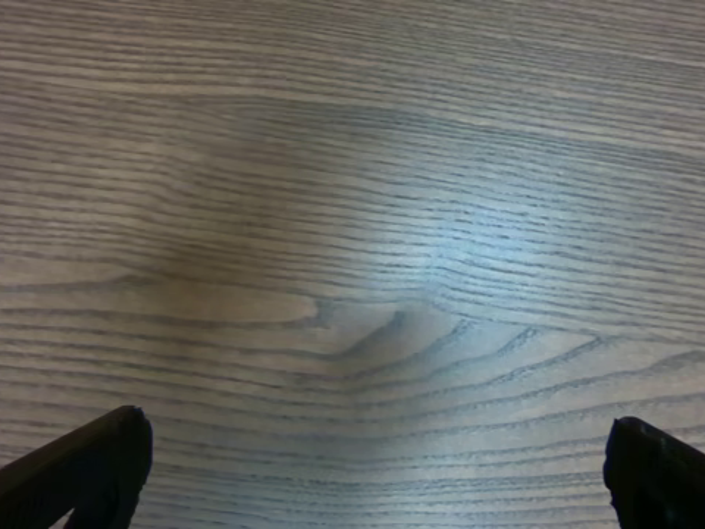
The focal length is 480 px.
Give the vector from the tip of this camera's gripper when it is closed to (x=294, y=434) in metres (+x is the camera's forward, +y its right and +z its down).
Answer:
(0.123, -0.031, 0.043)

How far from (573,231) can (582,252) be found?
0.035 feet

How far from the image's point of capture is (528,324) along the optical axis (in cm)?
21.7

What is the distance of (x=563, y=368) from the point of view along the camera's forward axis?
0.22m

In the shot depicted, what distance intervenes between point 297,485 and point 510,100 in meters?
0.20

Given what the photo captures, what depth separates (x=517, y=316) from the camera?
217mm

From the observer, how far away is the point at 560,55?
8.56 inches

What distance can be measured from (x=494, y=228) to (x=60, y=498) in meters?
0.19

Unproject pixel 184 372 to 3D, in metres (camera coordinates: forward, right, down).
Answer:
(0.218, -0.075, 0.048)

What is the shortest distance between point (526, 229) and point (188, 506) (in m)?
0.20

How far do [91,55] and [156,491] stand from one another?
19.7cm

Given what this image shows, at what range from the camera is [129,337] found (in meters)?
0.22

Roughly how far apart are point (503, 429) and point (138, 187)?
19.9cm

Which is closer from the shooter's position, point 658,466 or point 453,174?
point 658,466

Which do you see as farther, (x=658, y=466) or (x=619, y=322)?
(x=619, y=322)

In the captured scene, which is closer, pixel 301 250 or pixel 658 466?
pixel 658 466

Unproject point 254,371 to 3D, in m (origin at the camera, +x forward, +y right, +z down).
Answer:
(0.218, -0.044, 0.048)

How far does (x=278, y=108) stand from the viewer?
218mm

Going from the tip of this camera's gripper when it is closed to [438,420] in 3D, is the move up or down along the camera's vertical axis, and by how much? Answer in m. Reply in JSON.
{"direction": "down", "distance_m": 0.038}

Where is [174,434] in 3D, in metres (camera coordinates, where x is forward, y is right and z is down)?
(0.218, -0.080, 0.076)

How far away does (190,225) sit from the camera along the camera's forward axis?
219mm

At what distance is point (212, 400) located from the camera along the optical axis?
0.22 m

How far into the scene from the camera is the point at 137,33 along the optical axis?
21.9 centimetres

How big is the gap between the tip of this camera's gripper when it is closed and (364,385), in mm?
124

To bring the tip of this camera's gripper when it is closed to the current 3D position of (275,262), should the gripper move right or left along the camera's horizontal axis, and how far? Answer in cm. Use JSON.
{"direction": "left", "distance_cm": 3.9}
